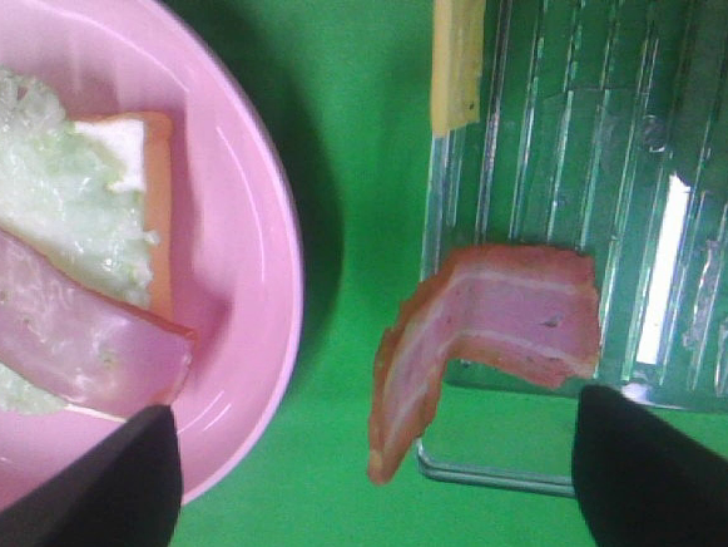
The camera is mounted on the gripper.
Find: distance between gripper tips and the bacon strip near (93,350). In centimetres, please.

12.8 centimetres

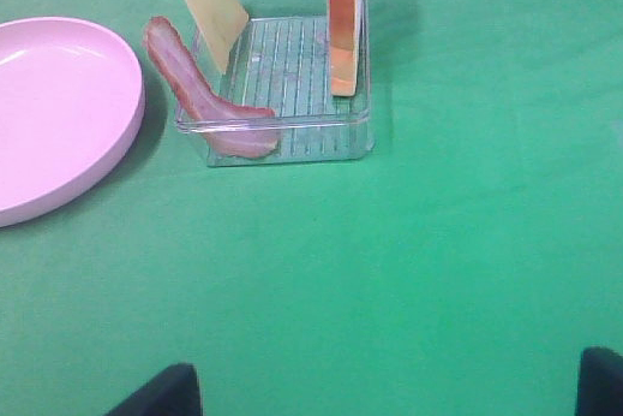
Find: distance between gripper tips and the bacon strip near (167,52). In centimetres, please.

33.5 centimetres

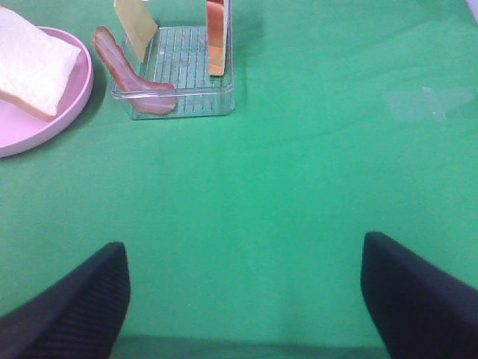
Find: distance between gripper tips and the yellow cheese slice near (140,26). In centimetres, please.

43.4 centimetres

